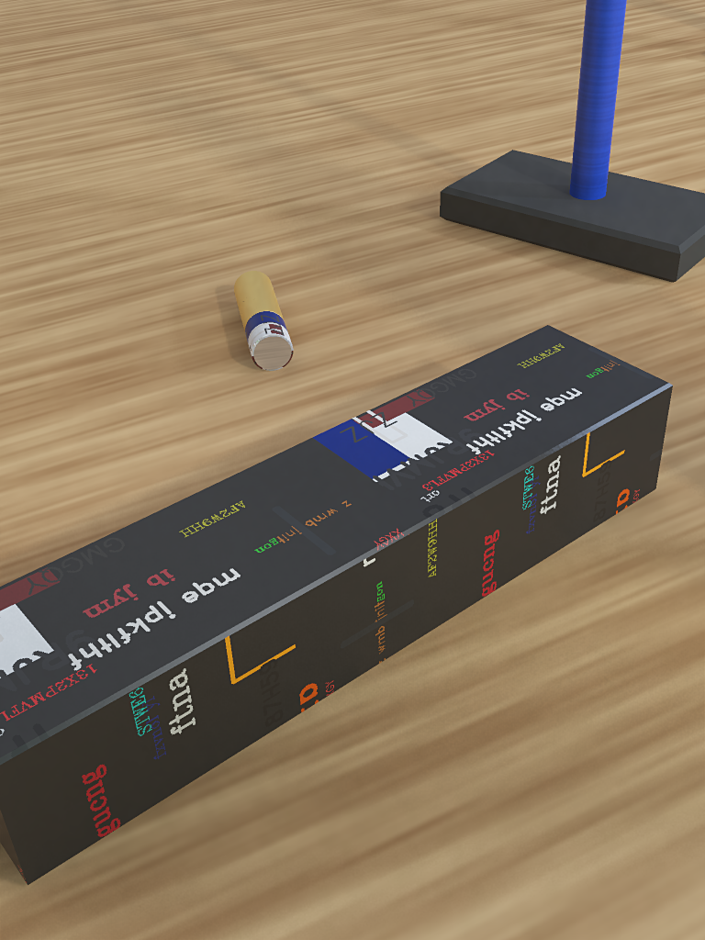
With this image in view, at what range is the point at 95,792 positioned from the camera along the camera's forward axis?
216 millimetres

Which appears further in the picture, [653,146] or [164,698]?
[653,146]

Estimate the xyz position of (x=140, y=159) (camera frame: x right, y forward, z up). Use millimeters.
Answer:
(-105, 541, 154)

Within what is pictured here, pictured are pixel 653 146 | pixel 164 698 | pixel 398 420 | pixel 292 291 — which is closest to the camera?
pixel 164 698

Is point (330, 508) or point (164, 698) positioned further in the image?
point (330, 508)

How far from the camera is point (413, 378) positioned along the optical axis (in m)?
0.365

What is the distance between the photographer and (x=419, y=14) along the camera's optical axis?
74.9 cm

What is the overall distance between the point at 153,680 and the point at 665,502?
0.530ft

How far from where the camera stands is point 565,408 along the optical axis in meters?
0.281

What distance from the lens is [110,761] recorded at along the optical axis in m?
0.214

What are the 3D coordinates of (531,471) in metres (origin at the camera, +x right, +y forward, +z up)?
(0.044, 0.265, 0.000)

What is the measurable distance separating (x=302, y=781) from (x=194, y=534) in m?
0.059

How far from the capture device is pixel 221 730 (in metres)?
0.233

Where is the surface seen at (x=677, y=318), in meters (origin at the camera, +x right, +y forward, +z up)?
(0.117, 0.392, 0.054)

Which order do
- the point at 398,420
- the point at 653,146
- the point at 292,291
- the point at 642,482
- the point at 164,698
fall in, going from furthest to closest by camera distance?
the point at 653,146 > the point at 292,291 > the point at 642,482 > the point at 398,420 > the point at 164,698

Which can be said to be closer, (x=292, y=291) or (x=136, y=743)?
(x=136, y=743)

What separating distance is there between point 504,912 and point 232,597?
3.22 inches

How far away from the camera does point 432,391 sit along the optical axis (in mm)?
290

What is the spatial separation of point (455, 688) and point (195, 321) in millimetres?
200

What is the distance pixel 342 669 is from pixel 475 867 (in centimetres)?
5.5

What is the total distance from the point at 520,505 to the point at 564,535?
0.027 metres

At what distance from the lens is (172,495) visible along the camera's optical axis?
0.318 metres

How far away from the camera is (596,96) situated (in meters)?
0.419
